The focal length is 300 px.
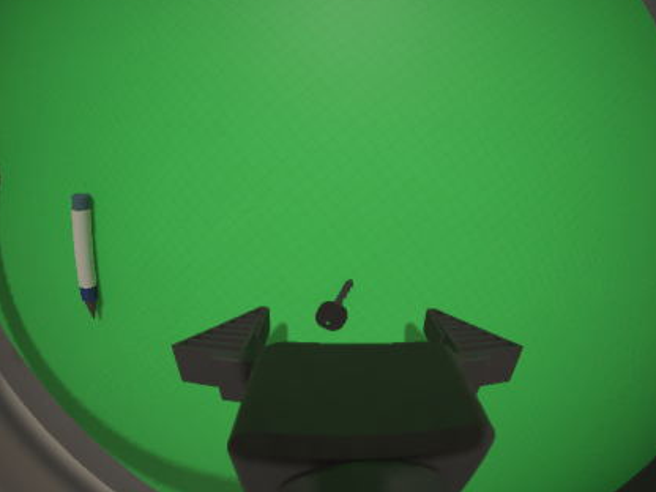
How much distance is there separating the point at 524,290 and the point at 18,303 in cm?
57.7

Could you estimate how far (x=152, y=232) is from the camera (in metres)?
0.194

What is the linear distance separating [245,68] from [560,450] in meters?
0.553

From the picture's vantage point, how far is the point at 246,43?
15.3 centimetres

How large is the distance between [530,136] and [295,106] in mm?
156

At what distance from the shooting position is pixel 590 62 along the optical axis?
5.20 inches

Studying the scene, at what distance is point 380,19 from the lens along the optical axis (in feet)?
0.472

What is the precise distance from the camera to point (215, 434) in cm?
25.6

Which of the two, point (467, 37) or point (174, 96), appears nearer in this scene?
point (467, 37)

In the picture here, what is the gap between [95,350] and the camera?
23.9 cm

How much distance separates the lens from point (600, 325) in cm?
19.3

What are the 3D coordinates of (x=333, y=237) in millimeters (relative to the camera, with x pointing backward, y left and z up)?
(-186, -3, 5)

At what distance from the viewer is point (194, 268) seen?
19.9cm

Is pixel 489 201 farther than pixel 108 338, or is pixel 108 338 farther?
pixel 108 338

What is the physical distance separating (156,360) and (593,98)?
43.2cm

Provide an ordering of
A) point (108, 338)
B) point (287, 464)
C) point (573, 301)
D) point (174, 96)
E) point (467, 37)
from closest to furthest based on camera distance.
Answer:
point (287, 464) → point (467, 37) → point (174, 96) → point (573, 301) → point (108, 338)

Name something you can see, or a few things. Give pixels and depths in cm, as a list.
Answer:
- key (333, 309): 19.7 cm
- marker (84, 249): 18.8 cm

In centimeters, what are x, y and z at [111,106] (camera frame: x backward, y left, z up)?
(-16.7, 16.7, 10.7)
